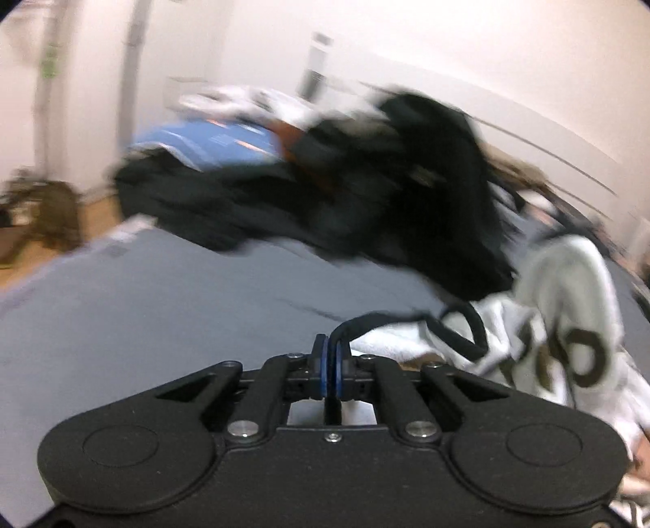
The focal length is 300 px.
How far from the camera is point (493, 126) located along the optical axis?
4.559 ft

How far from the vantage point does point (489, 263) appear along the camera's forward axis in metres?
0.342

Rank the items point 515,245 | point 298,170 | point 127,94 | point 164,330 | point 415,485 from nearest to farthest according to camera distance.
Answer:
point 415,485 < point 164,330 < point 298,170 < point 515,245 < point 127,94

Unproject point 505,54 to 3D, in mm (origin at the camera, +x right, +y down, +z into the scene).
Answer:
(986, -1210, 1196)

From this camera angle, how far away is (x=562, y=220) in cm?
116.6

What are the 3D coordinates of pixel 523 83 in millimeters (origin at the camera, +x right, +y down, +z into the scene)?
(1090, -1042, 1239)

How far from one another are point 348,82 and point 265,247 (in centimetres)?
160.7

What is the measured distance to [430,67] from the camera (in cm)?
139.1

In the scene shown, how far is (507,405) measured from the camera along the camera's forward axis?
0.205 feet

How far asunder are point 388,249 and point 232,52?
2.104 metres

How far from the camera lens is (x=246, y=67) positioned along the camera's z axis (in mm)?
1702

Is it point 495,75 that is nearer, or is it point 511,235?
point 511,235

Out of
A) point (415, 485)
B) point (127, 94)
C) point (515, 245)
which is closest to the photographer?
point (415, 485)

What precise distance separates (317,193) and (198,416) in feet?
1.286

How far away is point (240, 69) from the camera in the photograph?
1.721 meters

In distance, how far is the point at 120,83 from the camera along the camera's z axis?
1.101 meters

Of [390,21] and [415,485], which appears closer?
[415,485]

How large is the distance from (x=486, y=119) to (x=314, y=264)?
1.565 metres

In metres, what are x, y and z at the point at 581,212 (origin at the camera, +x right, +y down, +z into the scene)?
(1.537, -0.330, 1.378)

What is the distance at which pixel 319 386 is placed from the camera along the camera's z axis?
10.2cm

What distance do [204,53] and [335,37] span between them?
925mm

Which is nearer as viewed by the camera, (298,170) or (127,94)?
(298,170)

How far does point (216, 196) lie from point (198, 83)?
75.57 inches
